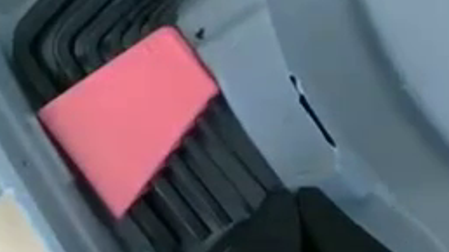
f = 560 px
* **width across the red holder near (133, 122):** 2.3 cm
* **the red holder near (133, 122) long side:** 3.4 cm
